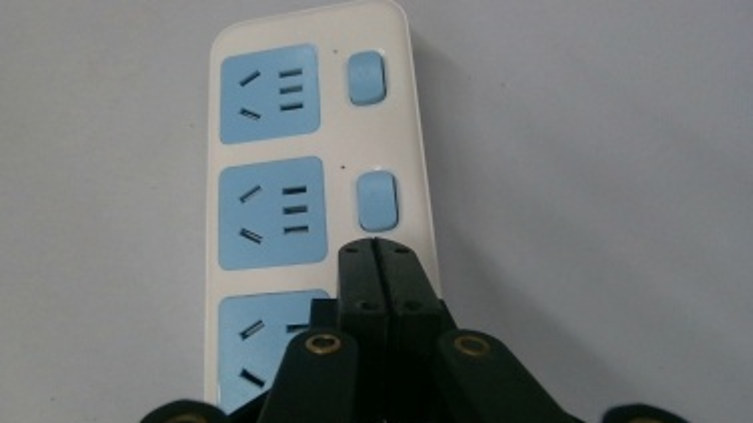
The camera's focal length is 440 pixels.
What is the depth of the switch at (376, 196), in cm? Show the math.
Actual span ≈ 1.8 cm
Edge pixels: (374, 171), (379, 231)
Apparent span = √((379 - 374)² + (231 - 171)²) = 60 px
Depth = focal length · actual span / apparent span = 440 · 1.8 / 60 = 13.2 cm
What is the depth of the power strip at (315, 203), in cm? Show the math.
Actual span ≈ 6.8 cm
Edge pixels: (209, 216), (426, 191)
Apparent span = √((426 - 209)² + (216 - 191)²) = 218 px
Depth = focal length · actual span / apparent span = 440 · 6.8 / 218 = 13.7 cm
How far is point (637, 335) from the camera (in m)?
0.136
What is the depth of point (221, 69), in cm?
15.1
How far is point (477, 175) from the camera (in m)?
0.157
